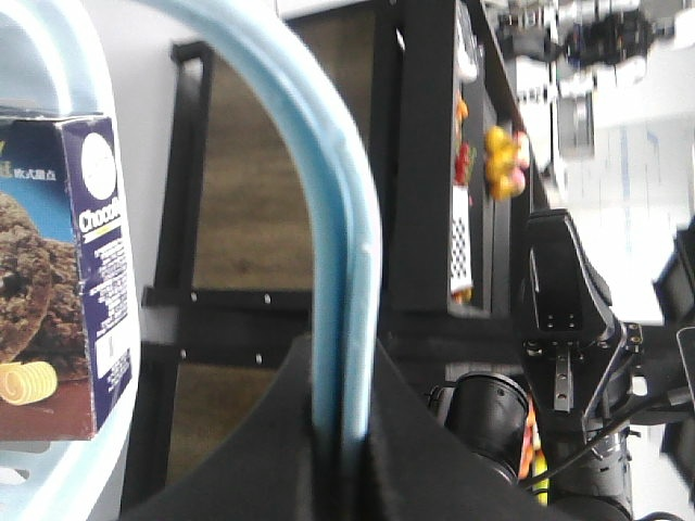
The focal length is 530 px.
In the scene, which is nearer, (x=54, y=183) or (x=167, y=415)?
(x=54, y=183)

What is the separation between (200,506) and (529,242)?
0.292 meters

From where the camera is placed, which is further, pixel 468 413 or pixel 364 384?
pixel 468 413

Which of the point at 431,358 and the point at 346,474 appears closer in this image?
the point at 346,474

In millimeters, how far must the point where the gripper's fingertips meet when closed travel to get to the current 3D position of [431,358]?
891

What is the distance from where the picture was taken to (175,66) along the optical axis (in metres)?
1.409

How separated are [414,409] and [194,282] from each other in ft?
4.260

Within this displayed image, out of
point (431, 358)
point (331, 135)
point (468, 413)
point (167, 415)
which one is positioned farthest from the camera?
point (167, 415)

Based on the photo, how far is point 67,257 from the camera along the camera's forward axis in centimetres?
19.5

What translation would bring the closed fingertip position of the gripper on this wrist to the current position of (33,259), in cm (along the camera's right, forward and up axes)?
(-10.8, 7.4, 2.3)

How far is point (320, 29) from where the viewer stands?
1271 mm

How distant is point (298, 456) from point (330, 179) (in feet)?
0.129

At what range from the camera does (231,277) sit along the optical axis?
1284 mm

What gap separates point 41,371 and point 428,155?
0.912m

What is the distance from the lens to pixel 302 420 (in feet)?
0.284

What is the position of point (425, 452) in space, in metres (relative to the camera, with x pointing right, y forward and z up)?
(0.013, 0.078, -0.031)

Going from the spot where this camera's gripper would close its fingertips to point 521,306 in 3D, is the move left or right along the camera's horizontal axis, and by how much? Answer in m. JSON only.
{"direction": "right", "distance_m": 0.113}

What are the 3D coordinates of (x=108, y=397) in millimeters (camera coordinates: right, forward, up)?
(-91, 219, -64)

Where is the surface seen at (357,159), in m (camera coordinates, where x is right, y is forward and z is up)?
(0.003, 0.076, 0.011)

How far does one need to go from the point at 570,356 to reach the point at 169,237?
1.179 meters

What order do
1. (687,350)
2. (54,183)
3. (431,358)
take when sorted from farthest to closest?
(431,358), (687,350), (54,183)

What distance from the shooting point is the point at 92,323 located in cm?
20.7

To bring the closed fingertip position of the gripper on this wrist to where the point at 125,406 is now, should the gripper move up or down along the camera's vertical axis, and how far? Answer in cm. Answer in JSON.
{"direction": "down", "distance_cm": 4.3}

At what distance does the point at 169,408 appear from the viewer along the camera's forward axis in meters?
1.281

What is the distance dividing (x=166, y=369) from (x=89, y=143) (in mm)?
1198

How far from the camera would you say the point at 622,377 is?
33.4cm

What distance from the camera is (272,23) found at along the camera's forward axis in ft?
0.235
